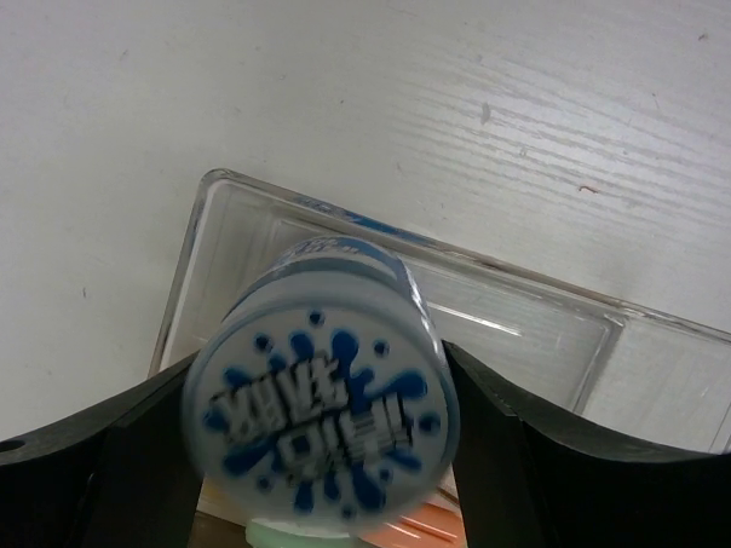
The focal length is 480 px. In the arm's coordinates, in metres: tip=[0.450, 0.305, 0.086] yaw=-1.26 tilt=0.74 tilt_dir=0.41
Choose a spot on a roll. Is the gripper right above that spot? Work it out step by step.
Roll: pixel (318, 416)
Spot straight below the gripper: (329, 355)
Offset right in the picture ≈ 0.005 m, ignoring height (the point only appears left of the landing spot because of the viewpoint)
Offset up in the picture ≈ 0.002 m
Picture right, in the arm's axes = (cos(yaw), sin(yaw)) = (cos(-1.26), sin(-1.26)) = (0.306, -0.952)
Picture up, in the arm's axes = (-sin(yaw), cos(yaw)) = (0.952, 0.306)
Move = offset right × picture right + offset up × picture up = 0.005 × (0.306, -0.952) + 0.002 × (0.952, 0.306) = (0.003, -0.004) m
Target = tip + move = (0.450, 0.305) + (0.003, -0.004) = (0.453, 0.301) m
Length of the move = √(0.003² + (-0.004)²) = 0.005 m
Lined up (within 0.02 m)? 0.005 < 0.02, so yes
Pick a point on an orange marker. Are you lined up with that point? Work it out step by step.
Orange marker: pixel (404, 543)
Spot straight below the gripper: (329, 355)
Offset right in the picture ≈ 0.025 m
Offset up in the picture ≈ -0.090 m
Picture right, in the arm's axes = (cos(yaw), sin(yaw)) = (cos(-1.26), sin(-1.26)) = (0.306, -0.952)
Picture up, in the arm's axes = (-sin(yaw), cos(yaw)) = (0.952, 0.306)
Move = offset right × picture right + offset up × picture up = 0.025 × (0.306, -0.952) + (-0.090) × (0.952, 0.306) = (-0.078, -0.051) m
Target = tip + move = (0.450, 0.305) + (-0.078, -0.051) = (0.372, 0.254) m
Length of the move = √((-0.078)² + (-0.051)²) = 0.093 m
Lined up (within 0.02 m)? 0.093 ≥ 0.02, so no
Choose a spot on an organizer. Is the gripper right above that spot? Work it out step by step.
Organizer: pixel (502, 327)
Spot straight below the gripper: (329, 355)
Offset right in the picture ≈ 0.064 m
Offset up in the picture ≈ -0.001 m
Picture right, in the arm's axes = (cos(yaw), sin(yaw)) = (cos(-1.26), sin(-1.26)) = (0.306, -0.952)
Picture up, in the arm's axes = (-sin(yaw), cos(yaw)) = (0.952, 0.306)
Move = offset right × picture right + offset up × picture up = 0.064 × (0.306, -0.952) + (-0.001) × (0.952, 0.306) = (0.019, -0.061) m
Target = tip + move = (0.450, 0.305) + (0.019, -0.061) = (0.469, 0.244) m
Length of the move = √(0.019² + (-0.061)²) = 0.064 m
Lined up (within 0.02 m)? 0.064 ≥ 0.02, so no
